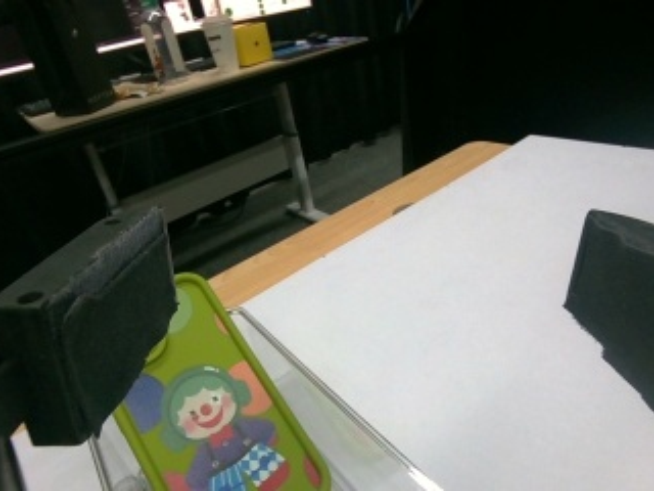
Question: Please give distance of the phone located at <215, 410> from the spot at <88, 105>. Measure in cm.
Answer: Around 104 centimeters.

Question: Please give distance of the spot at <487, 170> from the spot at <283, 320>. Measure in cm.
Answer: Around 35 centimeters.

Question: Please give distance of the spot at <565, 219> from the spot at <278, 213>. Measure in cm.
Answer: Around 174 centimeters.

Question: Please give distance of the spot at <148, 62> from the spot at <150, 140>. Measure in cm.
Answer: Around 35 centimeters.

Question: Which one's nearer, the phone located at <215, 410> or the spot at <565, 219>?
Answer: The phone located at <215, 410>.

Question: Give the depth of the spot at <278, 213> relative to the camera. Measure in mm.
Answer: Around 2108 millimeters.

